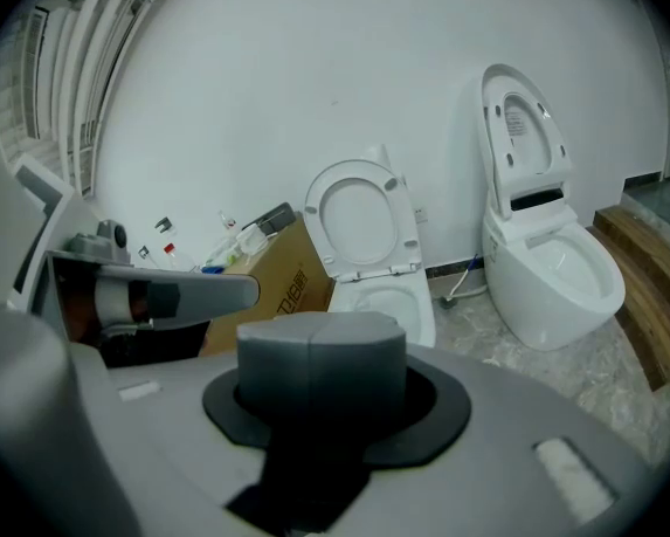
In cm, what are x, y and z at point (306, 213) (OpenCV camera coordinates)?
(-9.6, -18.5, 57.3)

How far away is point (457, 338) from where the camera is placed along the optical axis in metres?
0.69

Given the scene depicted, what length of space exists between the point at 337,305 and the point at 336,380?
60.2 cm

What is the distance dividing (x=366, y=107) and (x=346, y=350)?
0.82m

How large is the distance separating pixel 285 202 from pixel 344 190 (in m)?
0.37

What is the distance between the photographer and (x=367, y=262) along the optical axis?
0.62 m

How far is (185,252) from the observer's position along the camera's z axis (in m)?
1.40

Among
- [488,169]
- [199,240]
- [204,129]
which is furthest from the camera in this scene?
[199,240]

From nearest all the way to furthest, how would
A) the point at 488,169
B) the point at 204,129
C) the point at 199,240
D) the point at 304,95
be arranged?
the point at 488,169 → the point at 304,95 → the point at 204,129 → the point at 199,240

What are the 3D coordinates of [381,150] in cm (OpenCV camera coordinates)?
(14.2, -35.6, 45.7)

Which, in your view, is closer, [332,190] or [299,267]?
[332,190]

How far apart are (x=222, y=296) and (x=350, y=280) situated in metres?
0.59

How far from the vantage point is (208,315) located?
105 millimetres

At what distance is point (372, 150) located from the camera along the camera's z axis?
1.502 feet

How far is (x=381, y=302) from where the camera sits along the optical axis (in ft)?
2.25

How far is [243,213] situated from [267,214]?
307mm

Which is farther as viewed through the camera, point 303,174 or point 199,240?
point 199,240

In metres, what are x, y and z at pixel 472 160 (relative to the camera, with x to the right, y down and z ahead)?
(0.598, -0.453, 0.560)

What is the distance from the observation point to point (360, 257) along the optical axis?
632 mm

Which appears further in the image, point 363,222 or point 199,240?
point 199,240

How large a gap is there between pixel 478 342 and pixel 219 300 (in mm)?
938

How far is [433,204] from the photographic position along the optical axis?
0.73 meters

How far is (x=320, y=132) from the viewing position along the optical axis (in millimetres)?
626
